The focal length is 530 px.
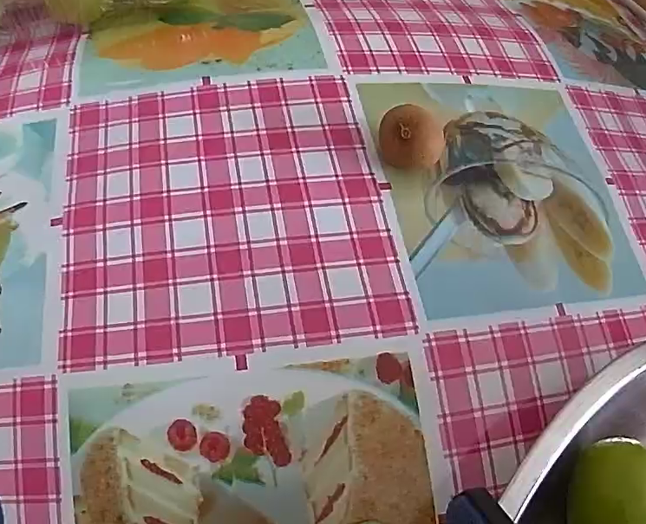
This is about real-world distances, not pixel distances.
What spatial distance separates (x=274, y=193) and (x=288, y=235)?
19 mm

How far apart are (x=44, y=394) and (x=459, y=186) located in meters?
0.176

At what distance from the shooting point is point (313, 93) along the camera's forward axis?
0.229 meters

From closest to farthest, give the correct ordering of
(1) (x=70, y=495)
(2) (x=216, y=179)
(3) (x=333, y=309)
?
(1) (x=70, y=495)
(3) (x=333, y=309)
(2) (x=216, y=179)

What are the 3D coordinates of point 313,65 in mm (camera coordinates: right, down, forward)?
(-2, -92, 237)

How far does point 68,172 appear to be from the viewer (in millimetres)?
196

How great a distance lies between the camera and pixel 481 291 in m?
0.192

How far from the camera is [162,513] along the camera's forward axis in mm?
142

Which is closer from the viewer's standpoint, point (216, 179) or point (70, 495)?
point (70, 495)

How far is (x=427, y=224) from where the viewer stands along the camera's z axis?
0.203 metres

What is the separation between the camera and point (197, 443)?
15.3 centimetres

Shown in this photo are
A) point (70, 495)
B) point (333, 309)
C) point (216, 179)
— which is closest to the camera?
point (70, 495)

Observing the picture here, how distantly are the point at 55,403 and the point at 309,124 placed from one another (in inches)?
5.84

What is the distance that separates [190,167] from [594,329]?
17.2cm

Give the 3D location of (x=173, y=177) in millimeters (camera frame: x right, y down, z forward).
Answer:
(-57, -33, 199)

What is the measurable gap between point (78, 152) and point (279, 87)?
0.300 feet

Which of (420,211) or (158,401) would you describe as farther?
(420,211)

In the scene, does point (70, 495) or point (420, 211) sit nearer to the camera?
point (70, 495)

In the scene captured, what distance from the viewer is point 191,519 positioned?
0.466 ft

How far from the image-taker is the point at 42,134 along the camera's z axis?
0.204 m

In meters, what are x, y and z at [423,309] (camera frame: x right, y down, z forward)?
(0.036, 0.016, 0.185)

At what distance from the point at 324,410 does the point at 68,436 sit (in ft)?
0.273

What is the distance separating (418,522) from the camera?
0.150 metres
